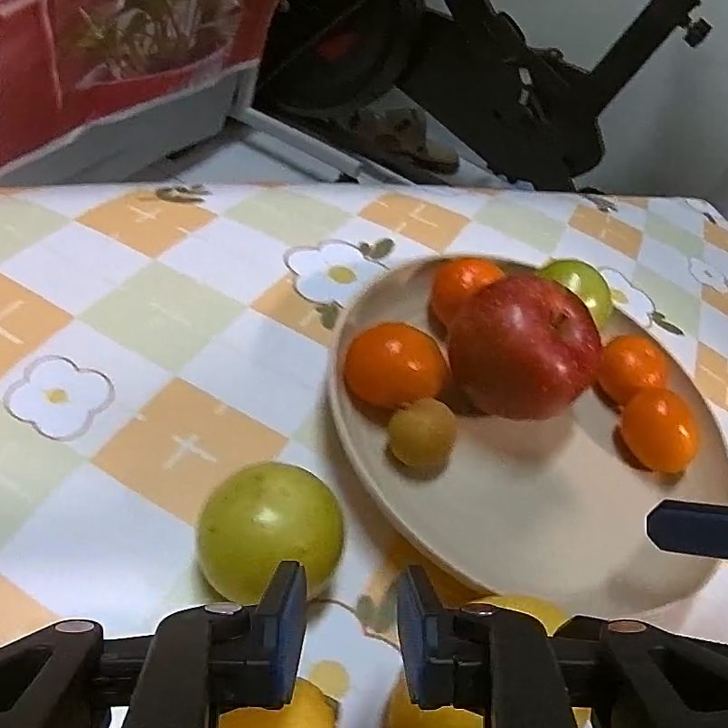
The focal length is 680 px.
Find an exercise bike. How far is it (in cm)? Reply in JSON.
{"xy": [354, 31], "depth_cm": 113.0}
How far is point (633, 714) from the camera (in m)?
0.075
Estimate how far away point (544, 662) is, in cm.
8.7
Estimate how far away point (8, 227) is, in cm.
30.9
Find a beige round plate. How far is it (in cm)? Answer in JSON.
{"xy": [540, 508], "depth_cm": 27.6}
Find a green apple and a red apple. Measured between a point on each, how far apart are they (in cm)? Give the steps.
Green apple: at (273, 512), depth: about 20.2 cm
Red apple: at (524, 345), depth: about 25.4 cm
Offset across the image: about 10.6 cm
Depth offset = 25.4 - 20.2 = 5.2 cm
Distance = sqrt(offset across the image^2 + depth offset^2) = sqrt(10.6^2 + 5.2^2) = 11.8 cm
